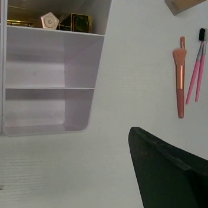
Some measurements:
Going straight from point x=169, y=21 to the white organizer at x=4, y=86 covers 31.3 cm.
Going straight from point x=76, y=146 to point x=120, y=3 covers 22.7 cm.
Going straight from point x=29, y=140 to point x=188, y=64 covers 29.9 cm.
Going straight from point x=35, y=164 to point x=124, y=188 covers 14.7 cm.
